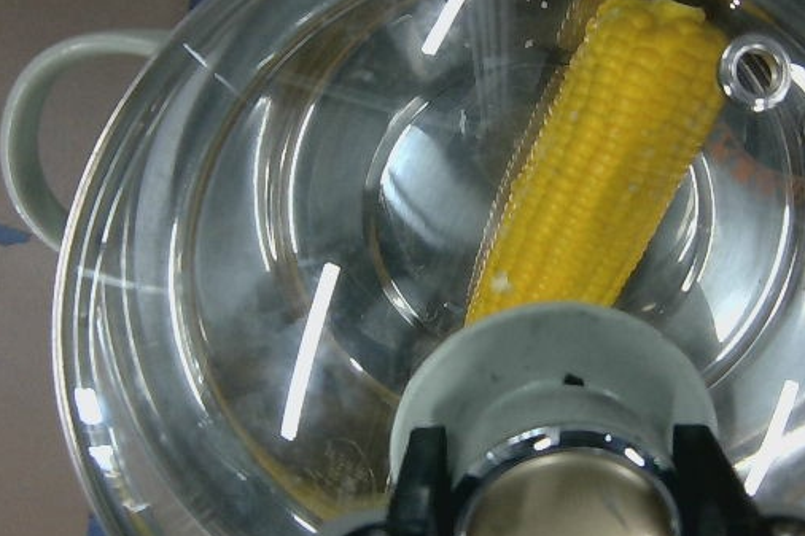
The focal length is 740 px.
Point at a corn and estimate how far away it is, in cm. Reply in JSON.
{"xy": [630, 116], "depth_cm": 21.6}
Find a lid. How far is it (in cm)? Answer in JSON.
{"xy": [298, 169], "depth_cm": 26.2}
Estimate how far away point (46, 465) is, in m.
0.382
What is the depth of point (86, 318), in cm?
18.5
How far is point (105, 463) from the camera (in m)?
0.189
